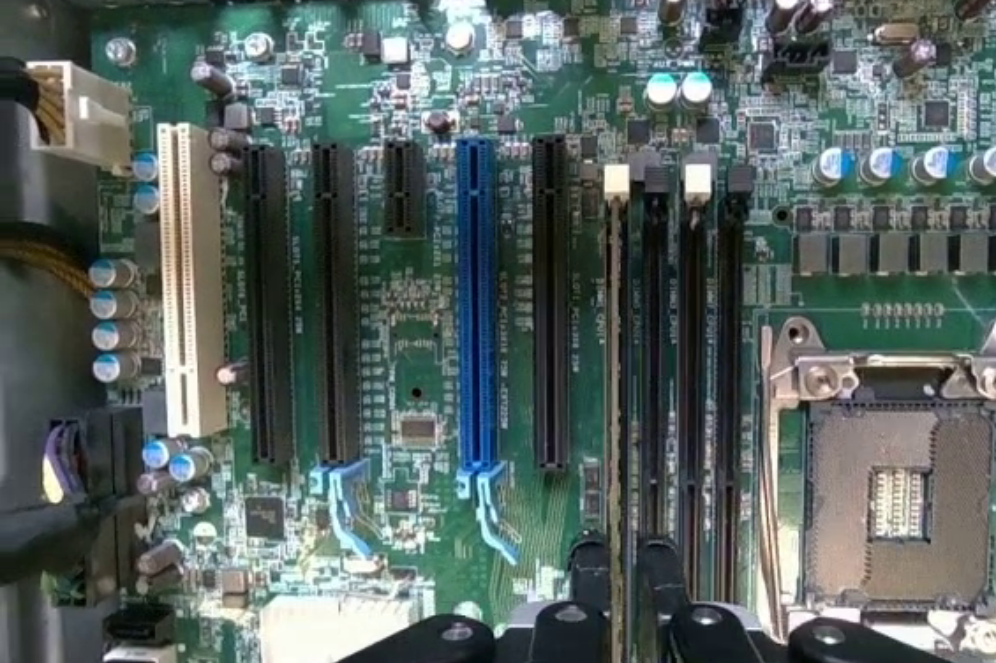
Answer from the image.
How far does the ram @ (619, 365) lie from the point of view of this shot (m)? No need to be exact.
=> Approx. 0.19 meters
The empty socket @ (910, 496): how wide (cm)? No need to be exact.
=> Approx. 5 centimeters
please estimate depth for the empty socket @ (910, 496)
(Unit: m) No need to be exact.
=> Approx. 0.19 meters
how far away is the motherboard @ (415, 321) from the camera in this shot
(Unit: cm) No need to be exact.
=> Approx. 20 centimeters
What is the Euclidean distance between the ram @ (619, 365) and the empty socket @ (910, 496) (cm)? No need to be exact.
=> Approx. 9 centimeters
